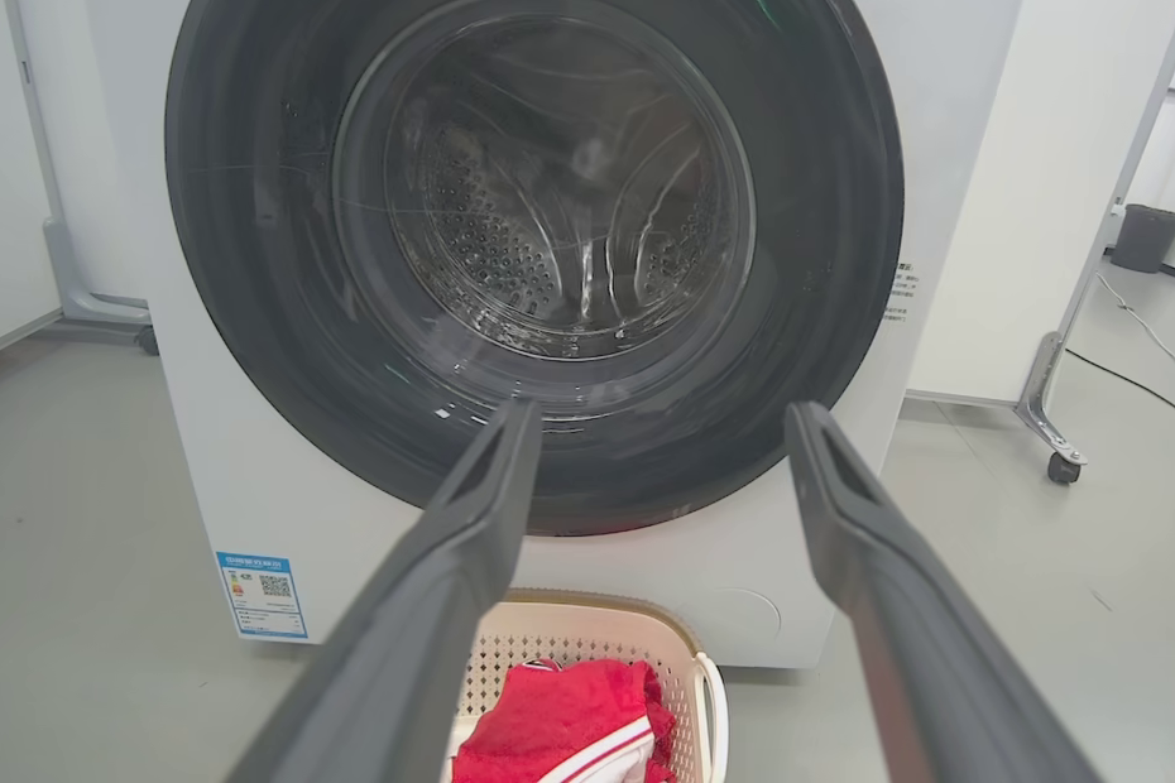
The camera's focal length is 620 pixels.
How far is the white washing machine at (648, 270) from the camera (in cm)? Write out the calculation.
Real span ≈ 55.0 cm
Edge pixels: (149, 270), (939, 270)
Span in pixels = 939 − 149 = 790 px
Distance from the camera = focal length × real span ÷ span in pixels = 620 × 55.0 ÷ 790 = 43.2 cm
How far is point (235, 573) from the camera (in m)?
0.530
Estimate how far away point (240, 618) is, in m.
0.553
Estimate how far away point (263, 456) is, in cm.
47.7
